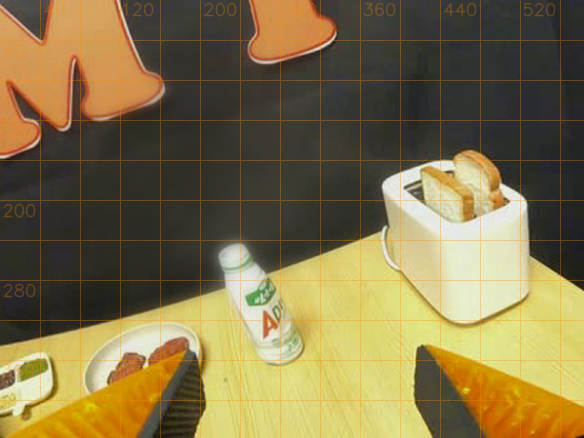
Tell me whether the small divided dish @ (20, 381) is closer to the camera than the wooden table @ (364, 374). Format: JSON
{"estimate": false}

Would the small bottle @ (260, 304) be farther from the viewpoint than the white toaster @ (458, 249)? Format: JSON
{"estimate": true}

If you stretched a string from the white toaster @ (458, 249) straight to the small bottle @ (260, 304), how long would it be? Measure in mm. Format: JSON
{"estimate_mm": 224}

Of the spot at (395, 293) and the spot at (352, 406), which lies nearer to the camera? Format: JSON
{"estimate": "spot at (352, 406)"}

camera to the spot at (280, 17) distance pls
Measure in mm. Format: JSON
{"estimate_mm": 689}

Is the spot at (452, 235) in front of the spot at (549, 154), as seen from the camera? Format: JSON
{"estimate": true}

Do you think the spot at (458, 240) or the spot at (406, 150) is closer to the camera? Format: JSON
{"estimate": "spot at (458, 240)"}

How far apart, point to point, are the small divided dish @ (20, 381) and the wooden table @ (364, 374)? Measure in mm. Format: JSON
{"estimate_mm": 562}

